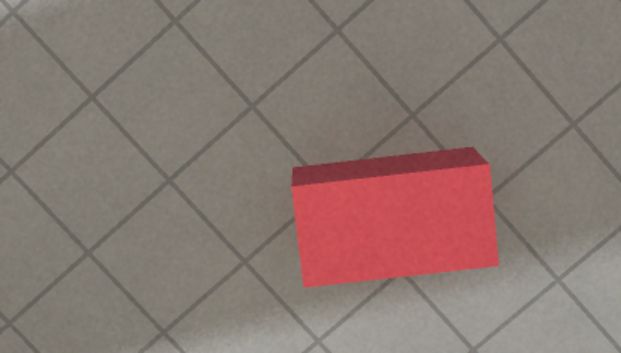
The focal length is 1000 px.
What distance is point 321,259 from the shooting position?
23.2 cm

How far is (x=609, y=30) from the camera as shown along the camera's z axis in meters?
0.245

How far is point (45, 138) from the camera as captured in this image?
25.0 cm

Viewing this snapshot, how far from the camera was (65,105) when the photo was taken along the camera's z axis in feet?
0.815

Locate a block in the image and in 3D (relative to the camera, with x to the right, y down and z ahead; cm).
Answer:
[395, 217], at (1.9, 0.9, 23.0)
